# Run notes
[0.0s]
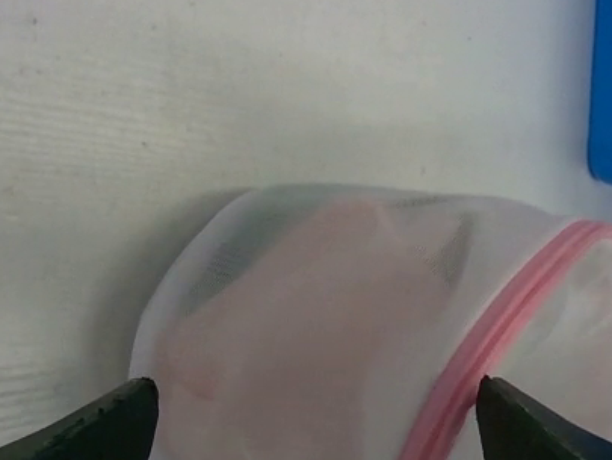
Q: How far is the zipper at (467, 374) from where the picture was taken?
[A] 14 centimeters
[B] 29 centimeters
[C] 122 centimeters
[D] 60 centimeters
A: [A] 14 centimeters
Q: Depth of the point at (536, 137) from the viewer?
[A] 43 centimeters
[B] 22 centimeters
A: [A] 43 centimeters
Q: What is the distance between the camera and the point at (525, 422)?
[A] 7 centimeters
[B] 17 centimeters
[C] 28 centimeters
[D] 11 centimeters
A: [D] 11 centimeters
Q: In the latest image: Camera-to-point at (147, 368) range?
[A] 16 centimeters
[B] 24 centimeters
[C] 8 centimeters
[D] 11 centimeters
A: [B] 24 centimeters
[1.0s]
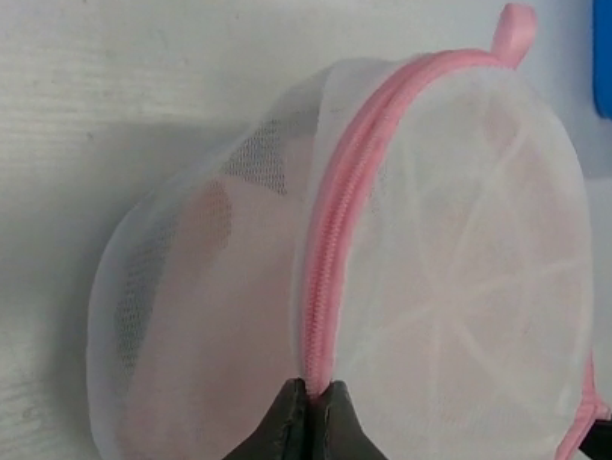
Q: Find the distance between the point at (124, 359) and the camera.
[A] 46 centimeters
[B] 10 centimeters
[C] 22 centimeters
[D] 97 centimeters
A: [C] 22 centimeters
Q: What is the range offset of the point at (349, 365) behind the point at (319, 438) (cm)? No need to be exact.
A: 6 centimeters.
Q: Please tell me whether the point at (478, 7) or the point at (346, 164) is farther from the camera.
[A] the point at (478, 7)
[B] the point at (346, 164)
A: [A] the point at (478, 7)
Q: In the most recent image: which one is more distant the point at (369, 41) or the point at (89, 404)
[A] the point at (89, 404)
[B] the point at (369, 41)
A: [B] the point at (369, 41)
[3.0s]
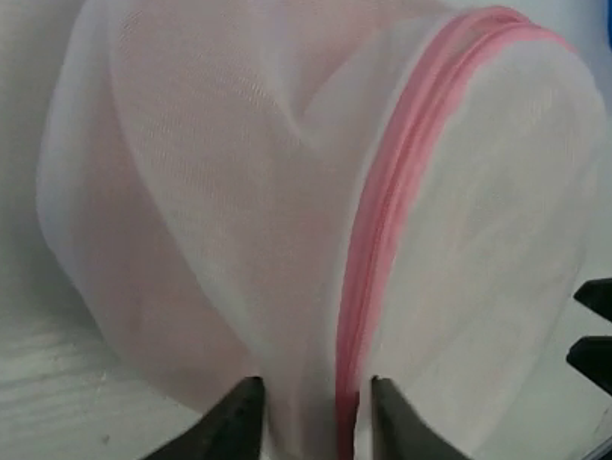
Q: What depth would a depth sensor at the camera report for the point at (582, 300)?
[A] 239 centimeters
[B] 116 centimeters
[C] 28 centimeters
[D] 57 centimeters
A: [C] 28 centimeters
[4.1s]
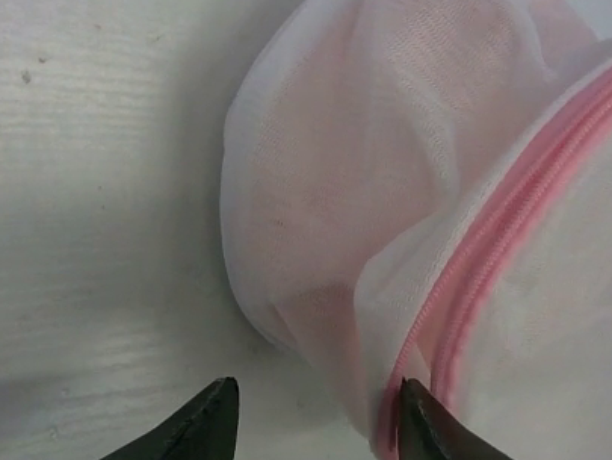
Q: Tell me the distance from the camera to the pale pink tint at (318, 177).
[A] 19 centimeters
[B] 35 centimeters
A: [A] 19 centimeters
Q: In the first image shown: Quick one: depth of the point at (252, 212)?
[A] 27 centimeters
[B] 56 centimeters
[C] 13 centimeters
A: [A] 27 centimeters
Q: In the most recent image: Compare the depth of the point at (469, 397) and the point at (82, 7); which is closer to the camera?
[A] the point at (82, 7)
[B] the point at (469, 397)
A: [B] the point at (469, 397)
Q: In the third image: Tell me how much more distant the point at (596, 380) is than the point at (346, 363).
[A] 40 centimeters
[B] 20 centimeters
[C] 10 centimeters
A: [C] 10 centimeters
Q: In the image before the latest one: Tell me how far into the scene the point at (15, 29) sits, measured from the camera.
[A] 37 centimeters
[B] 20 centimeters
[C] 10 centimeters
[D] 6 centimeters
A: [B] 20 centimeters
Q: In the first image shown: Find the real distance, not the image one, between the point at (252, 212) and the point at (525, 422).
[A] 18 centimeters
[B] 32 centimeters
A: [A] 18 centimeters
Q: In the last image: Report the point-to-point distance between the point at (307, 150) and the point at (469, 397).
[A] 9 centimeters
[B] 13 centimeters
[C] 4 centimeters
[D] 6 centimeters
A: [A] 9 centimeters
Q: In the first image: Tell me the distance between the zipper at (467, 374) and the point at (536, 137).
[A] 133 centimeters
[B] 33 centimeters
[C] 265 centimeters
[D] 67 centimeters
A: [B] 33 centimeters
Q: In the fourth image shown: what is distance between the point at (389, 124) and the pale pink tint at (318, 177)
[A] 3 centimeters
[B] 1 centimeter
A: [A] 3 centimeters
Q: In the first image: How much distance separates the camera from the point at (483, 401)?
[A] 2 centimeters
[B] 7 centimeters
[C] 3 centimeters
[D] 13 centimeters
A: [D] 13 centimeters
